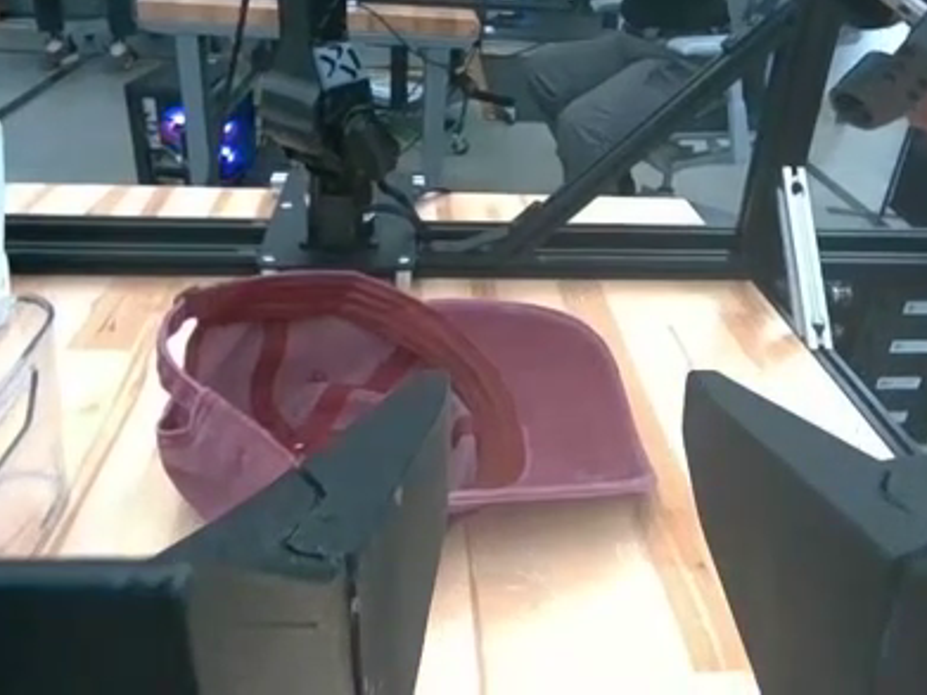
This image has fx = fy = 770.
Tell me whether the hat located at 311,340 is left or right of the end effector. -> Left, judging by the image.
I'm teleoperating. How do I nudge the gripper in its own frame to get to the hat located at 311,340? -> It's 0.134 m to the left, 0.152 m down and 0.351 m forward in the gripper's frame.
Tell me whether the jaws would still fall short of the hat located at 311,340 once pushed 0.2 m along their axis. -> yes
